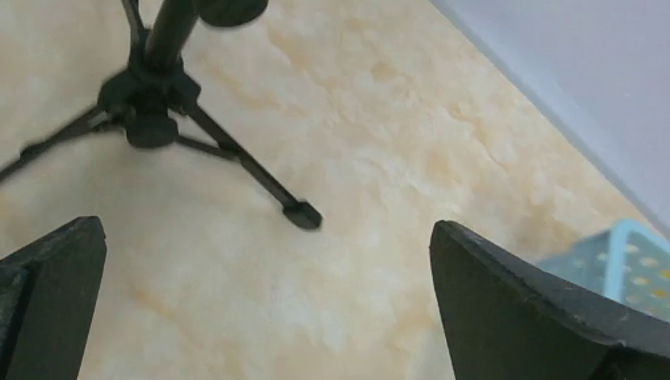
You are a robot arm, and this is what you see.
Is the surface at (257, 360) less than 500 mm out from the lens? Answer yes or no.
Yes.
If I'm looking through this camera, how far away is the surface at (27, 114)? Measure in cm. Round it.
27 cm.
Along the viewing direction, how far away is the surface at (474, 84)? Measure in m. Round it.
0.44 m.
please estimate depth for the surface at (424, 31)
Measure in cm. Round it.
43 cm.
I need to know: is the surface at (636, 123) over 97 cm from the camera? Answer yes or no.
No.
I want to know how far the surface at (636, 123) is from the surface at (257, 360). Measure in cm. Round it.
35 cm.
